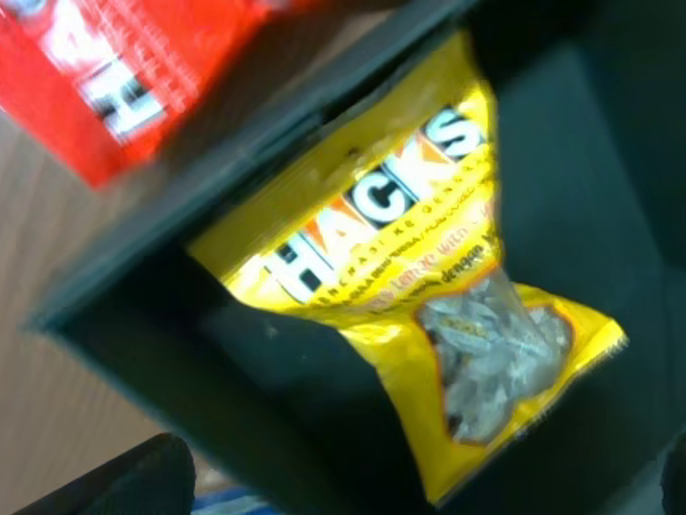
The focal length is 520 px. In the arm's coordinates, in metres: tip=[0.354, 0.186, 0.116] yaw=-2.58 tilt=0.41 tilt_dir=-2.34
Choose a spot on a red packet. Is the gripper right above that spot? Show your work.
Red packet: pixel (96, 69)
Where the gripper would land: (310, 299)
Error right in the image ≈ -0.053 m
Error up in the image ≈ 0.074 m
Image right, in the arm's axes = (cos(yaw), sin(yaw)) = (cos(-2.58), sin(-2.58)) = (-0.846, -0.533)
Image up, in the arm's axes = (-sin(yaw), cos(yaw)) = (0.533, -0.846)
Move = error right * image right + error up * image up = -0.053 * (-0.846, -0.533) + 0.074 * (0.533, -0.846) = (0.084, -0.034) m
Goal = tip + move = (0.354, 0.186) + (0.084, -0.034) = (0.438, 0.152) m
Length of the move = sqrt(0.084^2 + (-0.034)^2) = 0.091 m
Lined up (within 0.02 m)? 0.091 >= 0.02, so no
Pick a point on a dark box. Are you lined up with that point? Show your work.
Dark box: pixel (640, 221)
Where the gripper would land: (310, 299)
Error right in the image ≈ 0.172 m
Error up in the image ≈ 0.009 m
Image right, in the arm's axes = (cos(yaw), sin(yaw)) = (cos(-2.58), sin(-2.58)) = (-0.846, -0.533)
Image up, in the arm's axes = (-sin(yaw), cos(yaw)) = (0.533, -0.846)
Move = error right * image right + error up * image up = 0.172 * (-0.846, -0.533) + 0.009 * (0.533, -0.846) = (-0.141, -0.099) m
Goal = tip + move = (0.354, 0.186) + (-0.141, -0.099) = (0.213, 0.087) m
Length of the move = sqrt((-0.141)^2 + (-0.099)^2) = 0.172 m
Lined up (within 0.02 m)? 0.172 >= 0.02, so no
